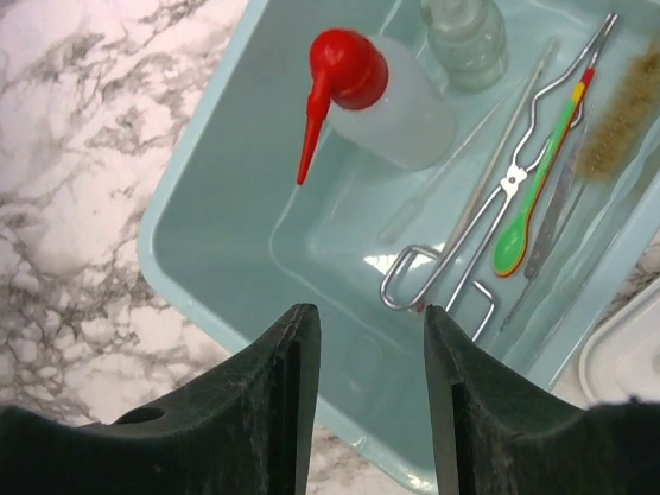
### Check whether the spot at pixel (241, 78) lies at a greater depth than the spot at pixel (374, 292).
Nope.

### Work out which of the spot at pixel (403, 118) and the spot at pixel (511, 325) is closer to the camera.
The spot at pixel (403, 118).

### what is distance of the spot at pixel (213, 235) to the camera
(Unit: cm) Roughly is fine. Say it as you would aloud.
Thirty-one centimetres.

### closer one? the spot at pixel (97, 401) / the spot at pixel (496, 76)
The spot at pixel (496, 76).

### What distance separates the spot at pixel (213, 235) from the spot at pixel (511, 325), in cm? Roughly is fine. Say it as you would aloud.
Twenty centimetres.

